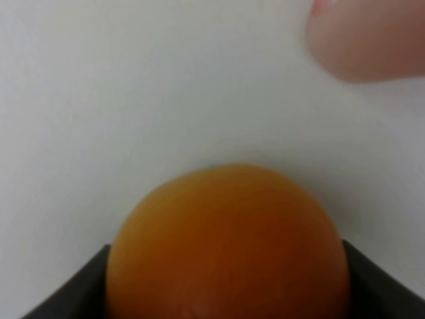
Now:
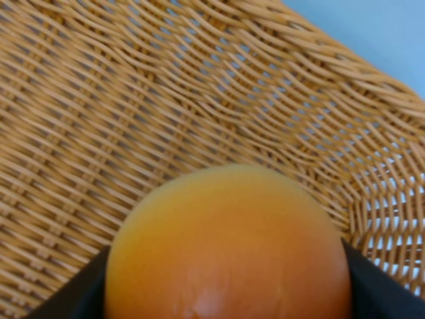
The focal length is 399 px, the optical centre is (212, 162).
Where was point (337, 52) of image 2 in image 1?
out of view
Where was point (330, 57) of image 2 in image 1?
out of view
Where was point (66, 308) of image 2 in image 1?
on the gripper
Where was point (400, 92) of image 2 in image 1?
out of view
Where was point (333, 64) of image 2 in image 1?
out of view
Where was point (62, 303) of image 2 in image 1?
on the gripper
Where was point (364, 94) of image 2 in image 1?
out of view
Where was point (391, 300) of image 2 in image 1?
on the gripper
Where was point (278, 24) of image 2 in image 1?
out of view
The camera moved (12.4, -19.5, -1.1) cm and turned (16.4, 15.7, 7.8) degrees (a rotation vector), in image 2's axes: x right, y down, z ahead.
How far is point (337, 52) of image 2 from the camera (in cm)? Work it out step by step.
In image 1: out of view, so can't triangulate
Depth ≈ 19.5 cm
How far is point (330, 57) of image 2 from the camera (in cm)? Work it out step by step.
In image 1: out of view, so can't triangulate
Depth ≈ 19.3 cm
